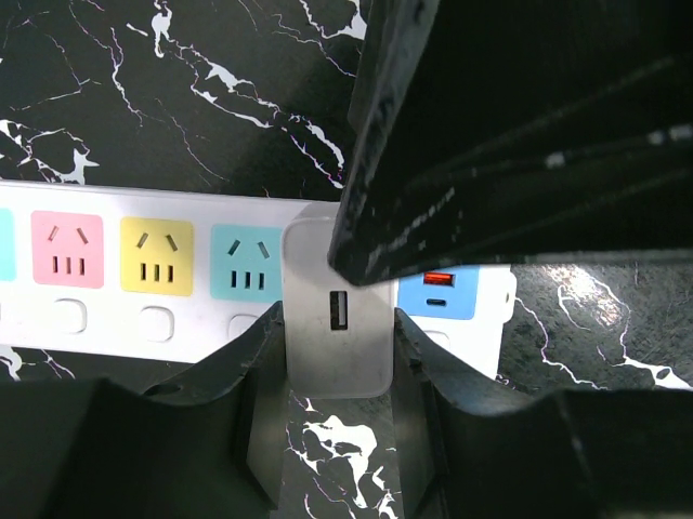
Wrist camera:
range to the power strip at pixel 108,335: 19 cm
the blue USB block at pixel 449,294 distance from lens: 18 cm
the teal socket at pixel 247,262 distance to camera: 19 cm
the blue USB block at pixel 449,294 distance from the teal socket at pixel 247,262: 9 cm
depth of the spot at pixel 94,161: 21 cm
